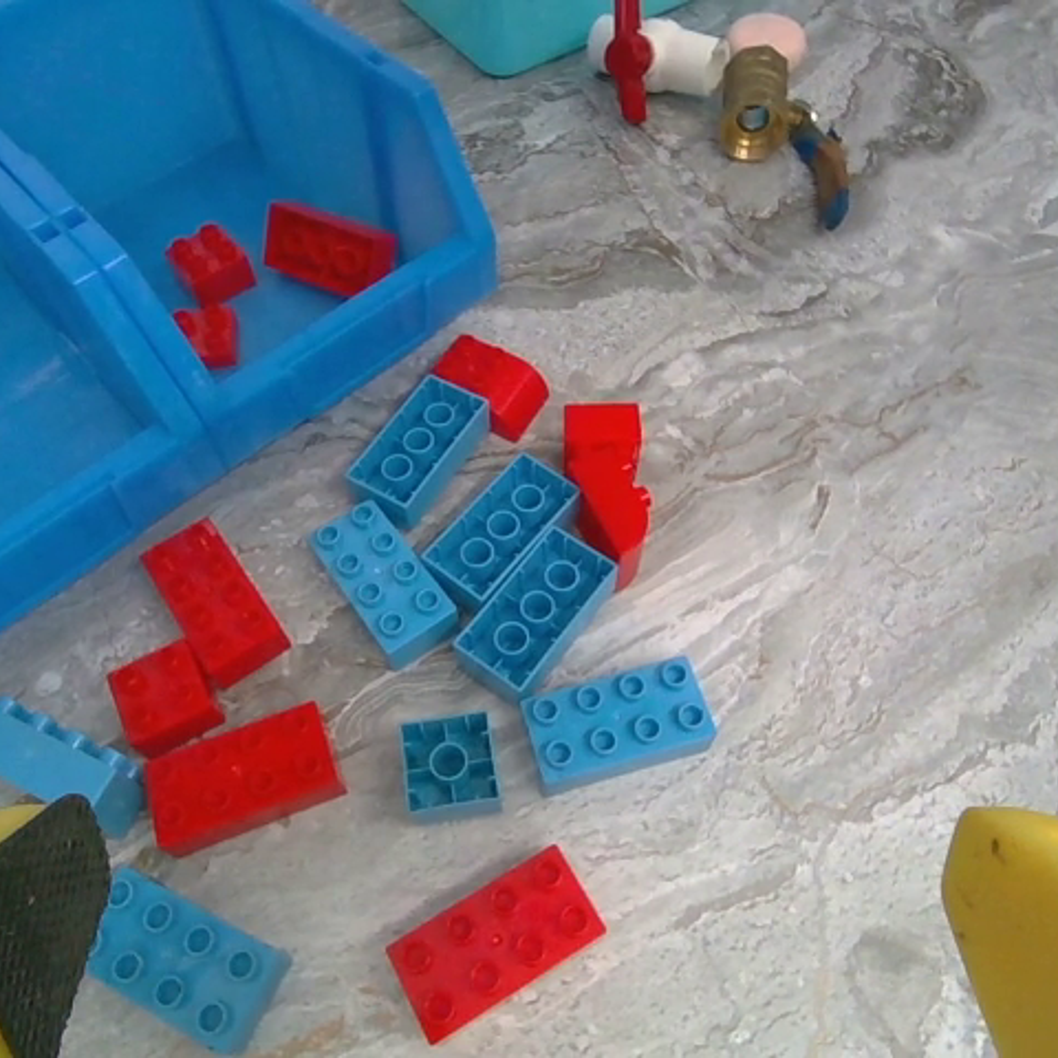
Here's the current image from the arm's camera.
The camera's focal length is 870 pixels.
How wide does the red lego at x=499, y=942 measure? roughly 3.1cm
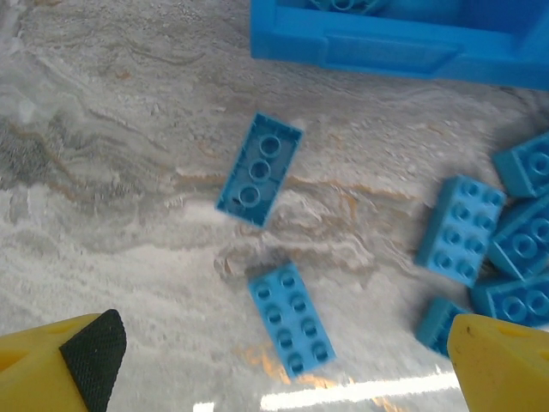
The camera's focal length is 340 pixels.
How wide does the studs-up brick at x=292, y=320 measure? roughly 3.1cm
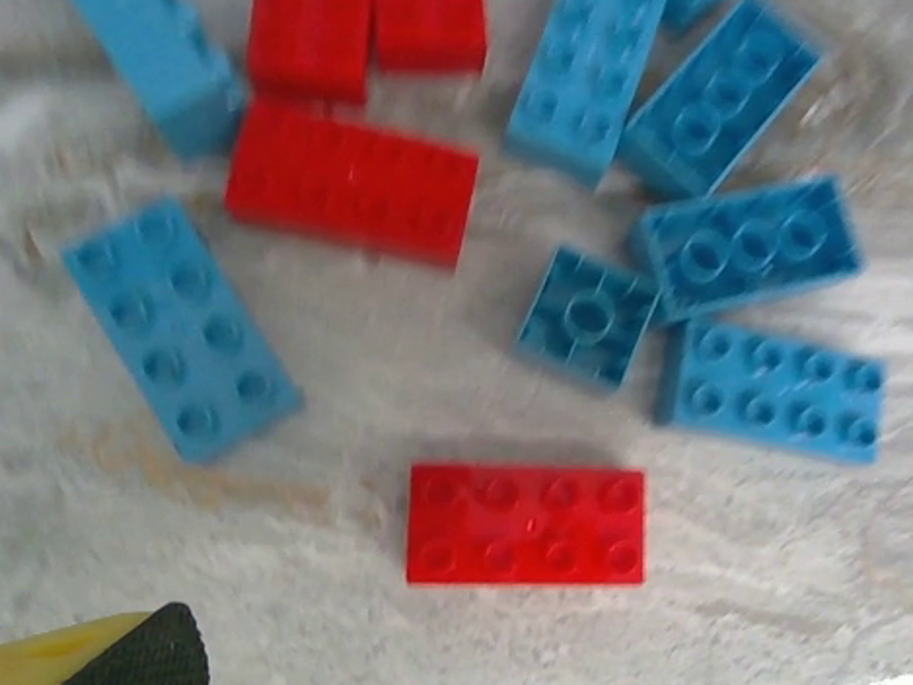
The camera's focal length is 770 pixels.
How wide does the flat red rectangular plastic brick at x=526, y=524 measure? roughly 3.1cm
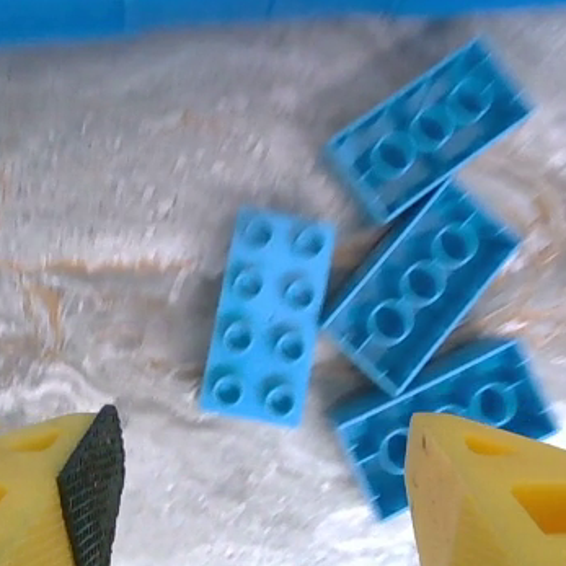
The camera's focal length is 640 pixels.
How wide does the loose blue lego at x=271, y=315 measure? roughly 3.2cm
